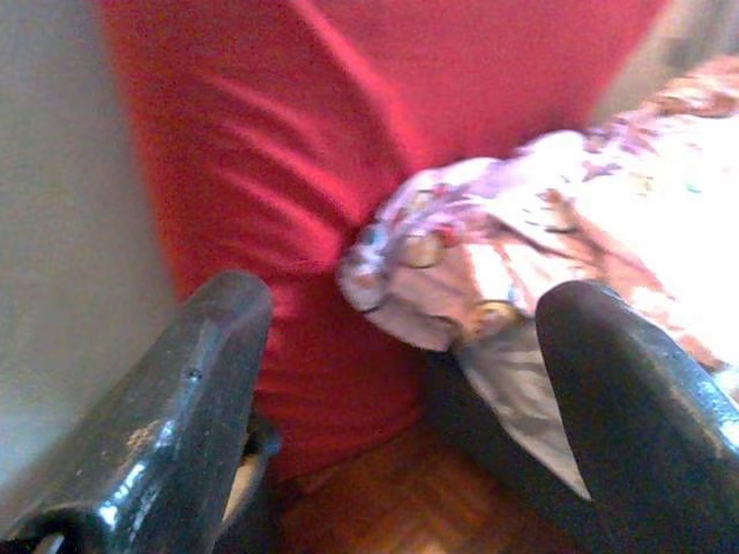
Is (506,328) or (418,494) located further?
(418,494)

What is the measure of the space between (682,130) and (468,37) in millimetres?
610

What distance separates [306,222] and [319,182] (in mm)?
57

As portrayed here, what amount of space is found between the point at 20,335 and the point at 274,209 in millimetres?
377

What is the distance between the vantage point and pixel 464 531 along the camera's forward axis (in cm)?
78.7

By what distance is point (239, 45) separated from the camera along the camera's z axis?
0.434 m

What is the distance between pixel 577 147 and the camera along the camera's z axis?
0.863m

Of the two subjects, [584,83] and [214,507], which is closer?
[214,507]

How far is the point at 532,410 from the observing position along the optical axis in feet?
2.114

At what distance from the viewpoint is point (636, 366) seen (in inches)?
2.70

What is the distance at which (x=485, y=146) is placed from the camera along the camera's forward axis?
32.76 inches

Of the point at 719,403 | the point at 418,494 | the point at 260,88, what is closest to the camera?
the point at 719,403

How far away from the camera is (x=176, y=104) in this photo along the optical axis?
45.6 cm

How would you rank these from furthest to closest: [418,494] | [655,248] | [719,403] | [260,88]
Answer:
[418,494], [655,248], [260,88], [719,403]

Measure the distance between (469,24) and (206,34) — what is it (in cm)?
33.4

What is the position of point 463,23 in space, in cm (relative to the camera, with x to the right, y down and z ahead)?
(11.6, -31.3, 58.2)

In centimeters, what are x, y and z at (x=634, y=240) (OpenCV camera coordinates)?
(33.7, -4.4, 59.6)

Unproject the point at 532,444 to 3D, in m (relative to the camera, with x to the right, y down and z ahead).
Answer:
(0.233, 0.242, 0.670)

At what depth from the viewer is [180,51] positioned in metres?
0.425

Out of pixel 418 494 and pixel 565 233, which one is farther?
pixel 418 494

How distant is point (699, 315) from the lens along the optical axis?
1.731 ft

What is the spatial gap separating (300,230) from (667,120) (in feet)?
2.816

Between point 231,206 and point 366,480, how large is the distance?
57.6 cm
